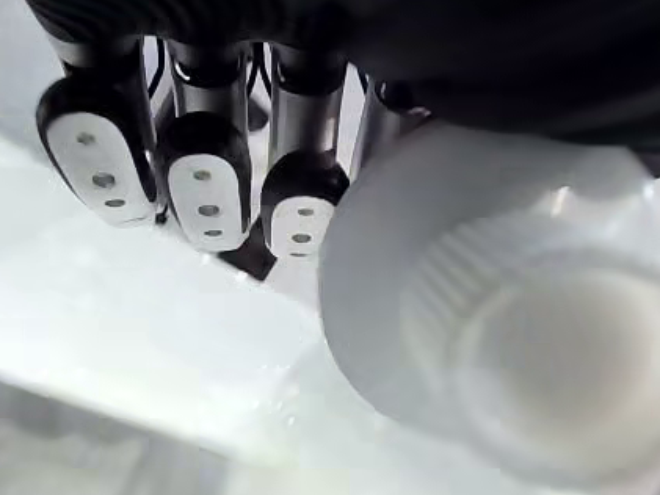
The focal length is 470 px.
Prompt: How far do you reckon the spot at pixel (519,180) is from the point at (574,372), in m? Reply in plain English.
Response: The vector from the spot at pixel (519,180) to the point at (574,372) has a length of 0.028 meters.

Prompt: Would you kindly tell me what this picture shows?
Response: A robotic hand with black and silver fingers is seen close up beside a blurry, rounded white object with a ridged part, above a bright white surface.

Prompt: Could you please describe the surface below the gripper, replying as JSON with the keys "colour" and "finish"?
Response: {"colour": "white", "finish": "shiny"}

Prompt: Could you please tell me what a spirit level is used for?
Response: A spirit level is used to check whether a surface is perfectly horizontal or vertical.

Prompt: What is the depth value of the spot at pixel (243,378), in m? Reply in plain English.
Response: The distance from the camera to the spot at pixel (243,378) comes out to 0.362 meters.

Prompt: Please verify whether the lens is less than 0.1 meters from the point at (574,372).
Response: Yep.

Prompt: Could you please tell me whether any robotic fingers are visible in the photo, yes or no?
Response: Yes, they are.

